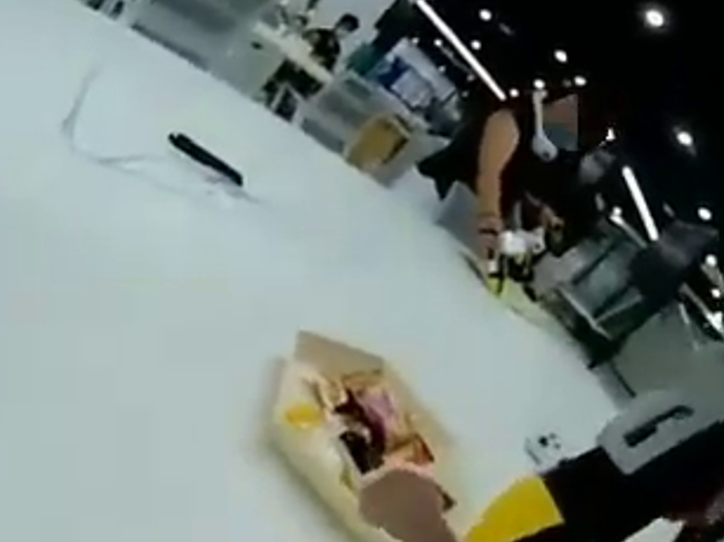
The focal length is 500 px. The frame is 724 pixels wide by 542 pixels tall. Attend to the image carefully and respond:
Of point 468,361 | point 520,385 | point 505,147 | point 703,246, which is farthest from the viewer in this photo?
point 703,246

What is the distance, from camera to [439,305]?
921 millimetres

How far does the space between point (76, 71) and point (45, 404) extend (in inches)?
20.05

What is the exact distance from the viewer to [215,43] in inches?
69.29

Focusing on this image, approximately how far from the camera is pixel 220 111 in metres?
0.861

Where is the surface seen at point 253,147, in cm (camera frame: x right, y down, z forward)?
(-18.9, -21.6, 83.7)

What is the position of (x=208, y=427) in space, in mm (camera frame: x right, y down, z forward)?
(-102, 98, 305)

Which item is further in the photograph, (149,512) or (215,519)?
(215,519)

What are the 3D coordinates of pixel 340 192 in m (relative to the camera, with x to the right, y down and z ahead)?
(-0.046, -0.163, 1.029)

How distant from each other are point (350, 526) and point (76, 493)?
0.187 metres

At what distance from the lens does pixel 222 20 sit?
170.3 cm

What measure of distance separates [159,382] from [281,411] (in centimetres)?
8.5

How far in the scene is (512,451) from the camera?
634mm

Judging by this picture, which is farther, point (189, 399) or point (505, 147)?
point (505, 147)

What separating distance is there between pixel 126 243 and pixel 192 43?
1644 mm

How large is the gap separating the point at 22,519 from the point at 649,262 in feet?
7.997

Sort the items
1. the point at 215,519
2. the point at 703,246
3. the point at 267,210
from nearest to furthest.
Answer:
the point at 215,519, the point at 267,210, the point at 703,246

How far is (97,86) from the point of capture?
56.9cm

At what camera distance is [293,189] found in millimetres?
814

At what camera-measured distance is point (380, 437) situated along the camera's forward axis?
395 mm

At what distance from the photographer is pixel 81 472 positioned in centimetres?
21.4

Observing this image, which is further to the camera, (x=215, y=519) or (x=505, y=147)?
(x=505, y=147)

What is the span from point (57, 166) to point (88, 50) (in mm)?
371
